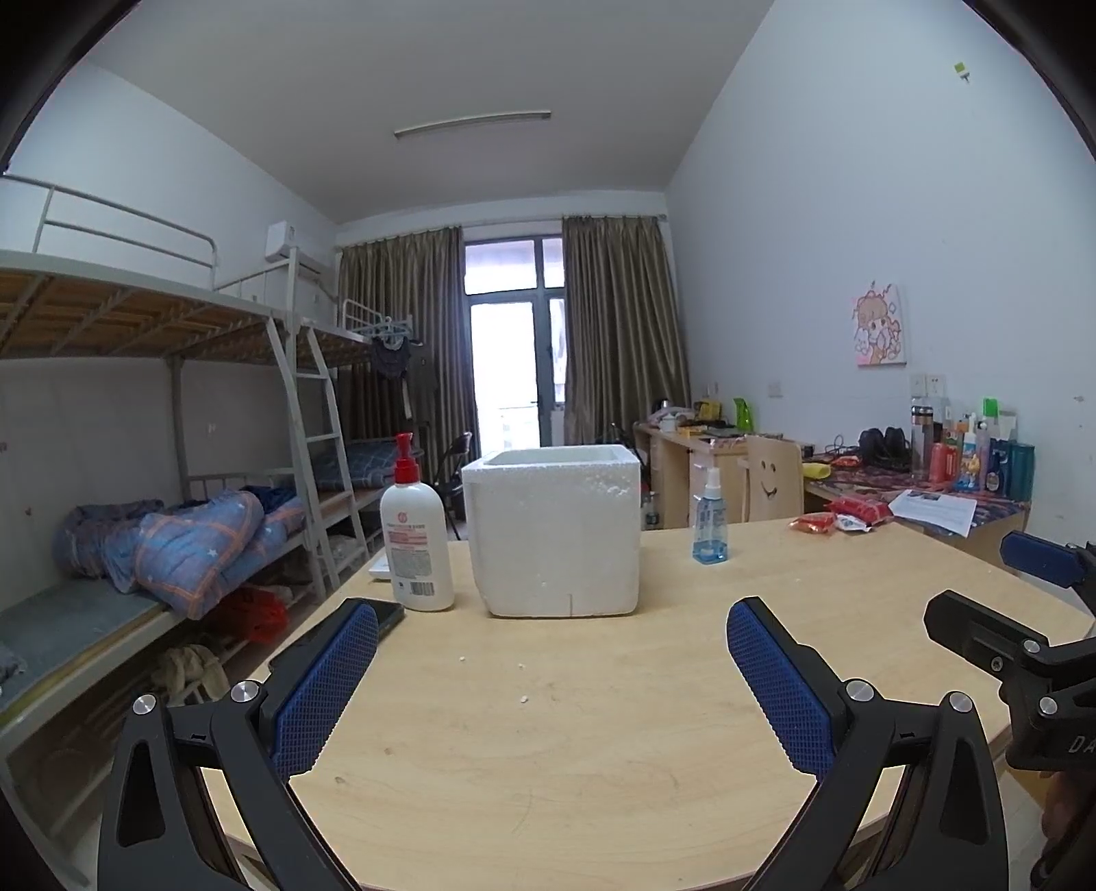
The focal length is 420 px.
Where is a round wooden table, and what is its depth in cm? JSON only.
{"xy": [583, 741], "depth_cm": 24.2}
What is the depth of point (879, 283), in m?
1.075
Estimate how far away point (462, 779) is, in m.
0.207
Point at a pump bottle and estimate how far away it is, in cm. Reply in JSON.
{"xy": [415, 539], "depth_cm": 42.0}
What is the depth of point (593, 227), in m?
3.424
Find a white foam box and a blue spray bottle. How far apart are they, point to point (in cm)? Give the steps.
White foam box: at (559, 532), depth ≈ 39.8 cm
Blue spray bottle: at (710, 521), depth ≈ 52.3 cm
Gap across the image ≈ 20.0 cm
Depth gap = 52.3 - 39.8 = 12.5 cm
Total distance = sqrt(gap across the image^2 + depth gap^2) = sqrt(20.0^2 + 12.5^2) = 23.6 cm
